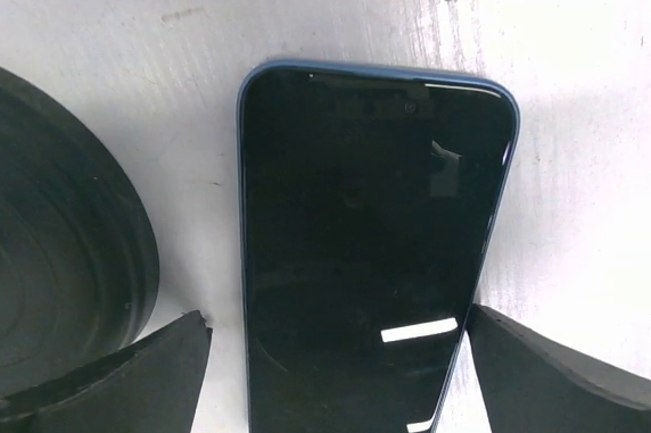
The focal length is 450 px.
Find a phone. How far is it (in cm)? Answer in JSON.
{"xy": [372, 167], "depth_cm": 12.1}
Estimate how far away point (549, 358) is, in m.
0.10
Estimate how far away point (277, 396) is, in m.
0.16
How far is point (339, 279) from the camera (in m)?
0.14
